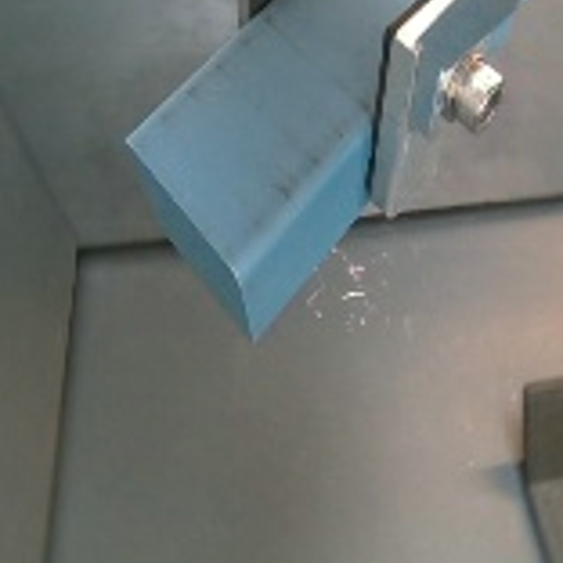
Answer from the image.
distance camera the surface at (135, 535)
Give it in cm. Roughly is fine.
About 30 centimetres

Estimate the true distance between the surface at (160, 254) and the surface at (449, 395). Give it in cm. Roughly is fine.
About 19 centimetres

Report the depth value at the surface at (160, 254). Give it in cm. Roughly is fine.
About 38 centimetres

What's the camera depth reading for the surface at (207, 496)? Give it in cm. Roughly is fine.
About 31 centimetres

The surface at (182, 377): less than 10 centimetres from camera?
Nope

